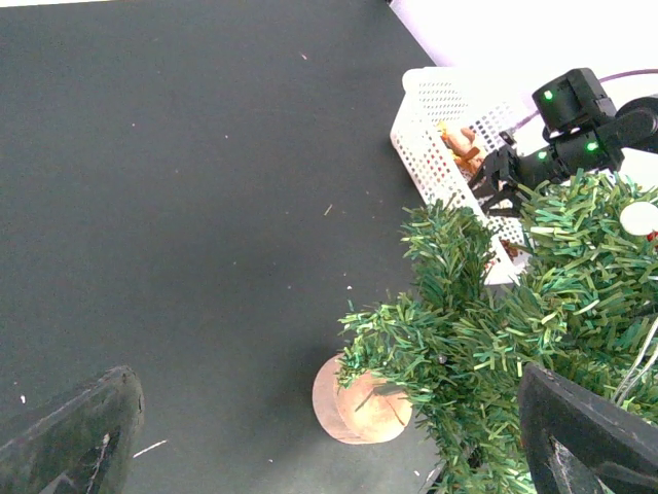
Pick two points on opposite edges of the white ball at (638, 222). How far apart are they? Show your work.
Physical span ≈ 1.5 cm
Edges: (638, 202), (638, 235)
Span in pixels = 235 - 202 = 33 px
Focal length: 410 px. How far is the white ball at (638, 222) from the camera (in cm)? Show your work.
Distance = focal length * physical span / span in pixels = 410 * 1.5 / 33 = 18.6 cm
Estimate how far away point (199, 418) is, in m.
0.372
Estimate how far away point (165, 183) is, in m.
0.448
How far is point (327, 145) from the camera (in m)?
0.584
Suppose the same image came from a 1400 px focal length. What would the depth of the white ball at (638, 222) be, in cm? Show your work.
Distance = focal length * physical span / span in pixels = 1400 * 1.5 / 33 = 63.6 cm
